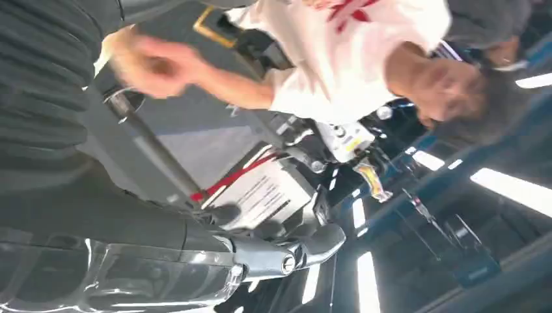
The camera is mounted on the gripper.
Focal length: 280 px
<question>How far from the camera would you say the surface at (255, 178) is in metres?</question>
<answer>9.28 metres</answer>
